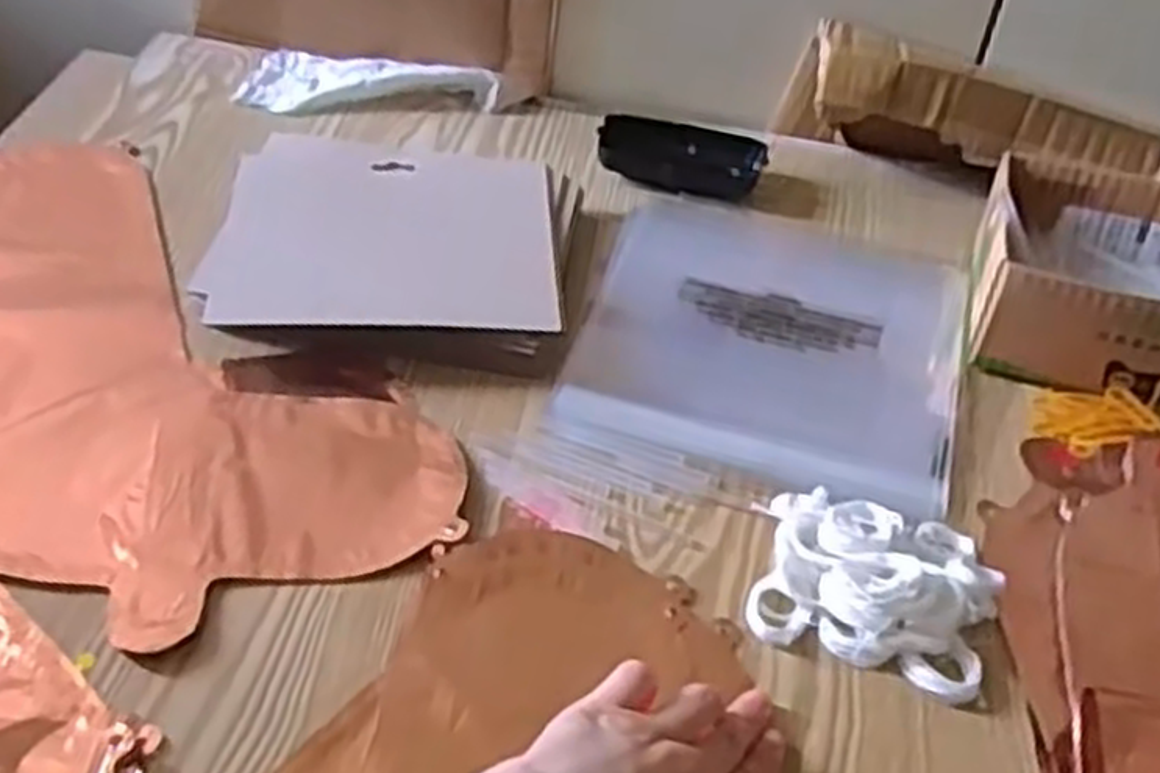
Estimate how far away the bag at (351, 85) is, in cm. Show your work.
Endpoints: (244, 78), (498, 101)
Physical size ≈ 18.4 cm
Size in pixels = sqrt((498 - 244)^2 + (101 - 78)^2) = 255 px
Focal length ≈ 1190 px
Distance = focal length * physical size / size in pixels = 1190 * 18.4 / 255 = 85.9 cm
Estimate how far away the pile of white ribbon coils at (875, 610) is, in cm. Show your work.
Endpoints: (760, 513), (1001, 587)
Physical size ≈ 11.5 cm
Size in pixels = sqrt((1001 - 760)^2 + (587 - 513)^2) = 252 px
Distance = focal length * physical size / size in pixels = 1190 * 11.5 / 252 = 54.3 cm
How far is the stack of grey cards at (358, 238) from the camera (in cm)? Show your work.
Endpoints: (190, 275), (565, 327)
Physical size ≈ 22.1 cm
Size in pixels = sqrt((565 - 190)^2 + (327 - 275)^2) = 379 px
Distance = focal length * physical size / size in pixels = 1190 * 22.1 / 379 = 69.4 cm
